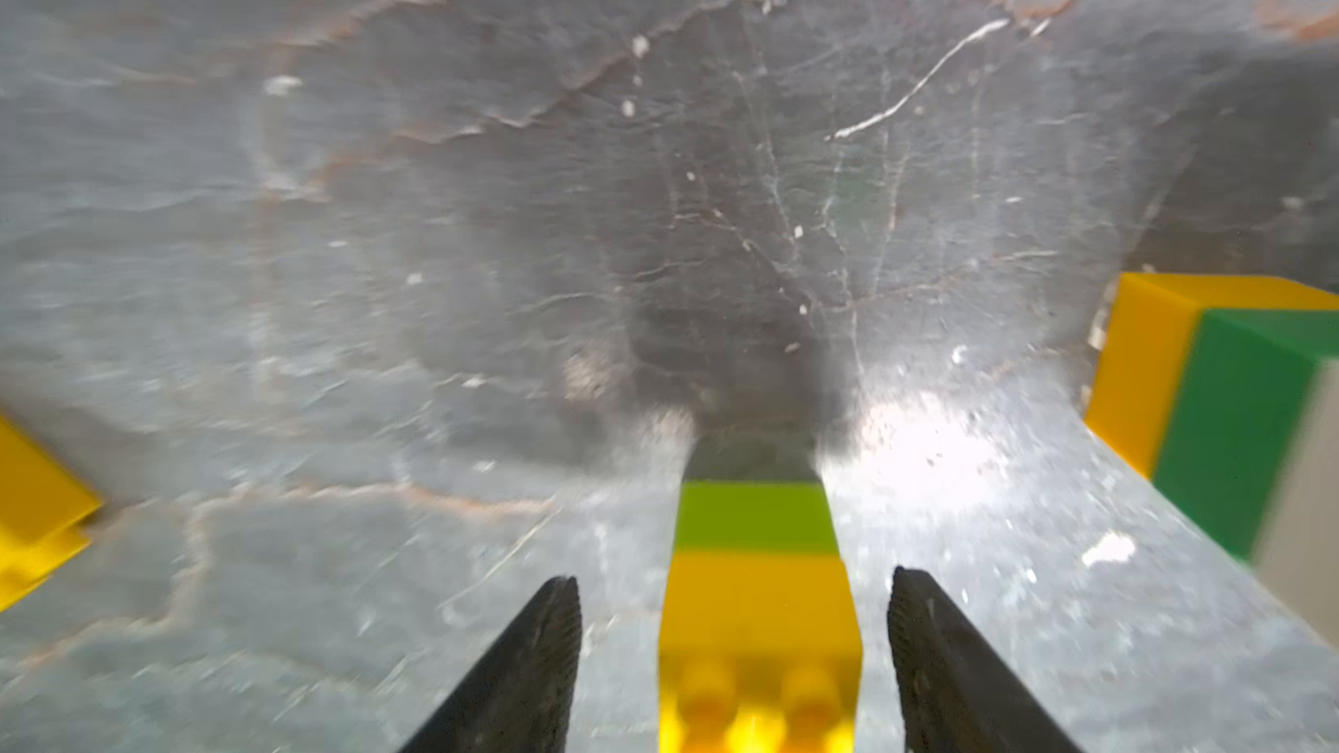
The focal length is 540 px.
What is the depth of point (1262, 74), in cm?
9.4
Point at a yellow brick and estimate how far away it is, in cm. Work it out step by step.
Pixel: (760, 623)
Opposite edges: (659, 680), (859, 680)
Apparent size = 859 - 659 = 200 px
True size ≈ 3.0 cm
Distance = focal length × true size / apparent size = 540 × 3.0 / 200 = 8.1 cm
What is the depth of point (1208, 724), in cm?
14.2
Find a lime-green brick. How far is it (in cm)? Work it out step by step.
Pixel: (733, 516)
Opposite edges: (677, 515), (830, 519)
Apparent size = √((830 - 677)² + (519 - 515)²) = 153 px
True size ≈ 3.1 cm
Distance = focal length × true size / apparent size = 540 × 3.1 / 153 = 10.9 cm
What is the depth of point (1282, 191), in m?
0.10
